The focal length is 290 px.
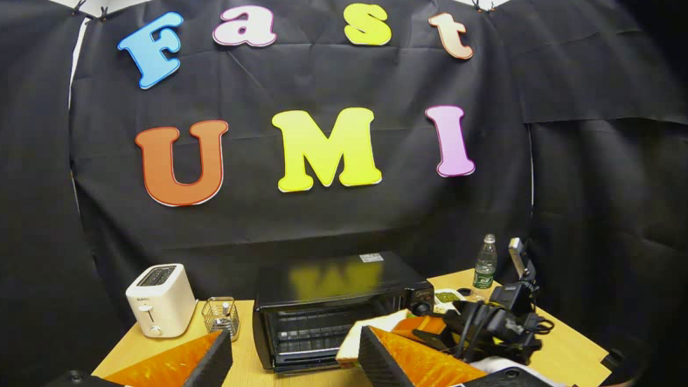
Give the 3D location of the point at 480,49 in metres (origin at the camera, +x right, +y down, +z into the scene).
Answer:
(0.586, -0.672, 0.900)

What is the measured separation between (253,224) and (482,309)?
0.661 meters

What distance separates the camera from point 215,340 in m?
0.110

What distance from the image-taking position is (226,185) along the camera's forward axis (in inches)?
29.79

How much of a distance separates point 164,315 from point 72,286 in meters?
0.430

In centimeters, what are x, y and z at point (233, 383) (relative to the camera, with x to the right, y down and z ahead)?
(-18.7, 39.7, 37.0)

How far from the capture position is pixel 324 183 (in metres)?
0.830

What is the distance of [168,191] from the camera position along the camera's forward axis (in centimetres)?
70.6

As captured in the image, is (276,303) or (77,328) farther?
(77,328)

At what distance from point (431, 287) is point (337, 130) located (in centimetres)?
58.8

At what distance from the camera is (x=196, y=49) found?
2.295ft

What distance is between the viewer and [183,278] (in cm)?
58.4

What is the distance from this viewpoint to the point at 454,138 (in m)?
0.919

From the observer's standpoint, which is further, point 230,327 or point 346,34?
point 346,34

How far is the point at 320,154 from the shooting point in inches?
32.50

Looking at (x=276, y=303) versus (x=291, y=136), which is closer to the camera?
(x=276, y=303)

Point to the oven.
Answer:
(337,311)

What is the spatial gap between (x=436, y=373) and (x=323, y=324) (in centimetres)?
51.5
